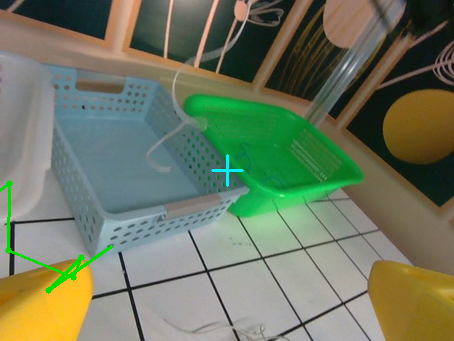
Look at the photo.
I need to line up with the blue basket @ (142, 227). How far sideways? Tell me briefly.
Roughly 3.7 in to the left for the blue basket @ (142, 227).
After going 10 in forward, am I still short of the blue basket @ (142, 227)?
No.
